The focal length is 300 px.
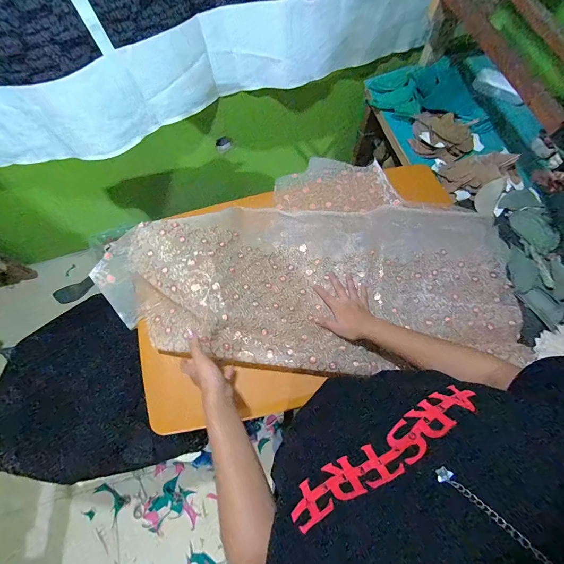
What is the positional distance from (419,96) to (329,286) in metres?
0.707

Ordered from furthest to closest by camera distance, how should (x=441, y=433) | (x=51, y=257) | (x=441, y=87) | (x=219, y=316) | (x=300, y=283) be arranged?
(x=51, y=257) → (x=441, y=87) → (x=300, y=283) → (x=219, y=316) → (x=441, y=433)

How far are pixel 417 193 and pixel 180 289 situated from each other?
2.022 ft

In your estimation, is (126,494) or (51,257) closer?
(126,494)

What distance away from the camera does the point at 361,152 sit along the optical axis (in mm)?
1227

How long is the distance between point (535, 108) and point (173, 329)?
2.845ft

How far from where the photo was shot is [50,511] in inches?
44.66

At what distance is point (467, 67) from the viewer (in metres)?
0.927

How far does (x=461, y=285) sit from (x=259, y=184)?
1.058 m

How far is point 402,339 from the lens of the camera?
0.473 m

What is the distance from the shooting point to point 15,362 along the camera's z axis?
0.721 meters

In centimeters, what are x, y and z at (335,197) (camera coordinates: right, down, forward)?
(12.9, -20.3, 72.6)

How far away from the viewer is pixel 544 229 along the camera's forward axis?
29.70 inches

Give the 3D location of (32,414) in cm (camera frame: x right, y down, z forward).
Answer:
(-60.1, 32.0, 72.7)

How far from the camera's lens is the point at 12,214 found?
3.918 feet

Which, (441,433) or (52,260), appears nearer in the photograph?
(441,433)

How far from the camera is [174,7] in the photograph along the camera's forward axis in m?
0.676

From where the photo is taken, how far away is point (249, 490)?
1.225 feet

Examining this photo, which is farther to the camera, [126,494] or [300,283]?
[126,494]

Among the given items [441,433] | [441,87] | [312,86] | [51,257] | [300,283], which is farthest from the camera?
[51,257]

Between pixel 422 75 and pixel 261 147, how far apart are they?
63.8 cm

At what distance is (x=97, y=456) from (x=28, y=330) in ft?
3.250

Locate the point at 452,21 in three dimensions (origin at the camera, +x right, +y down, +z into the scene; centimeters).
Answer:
(46.1, -70.3, 81.4)
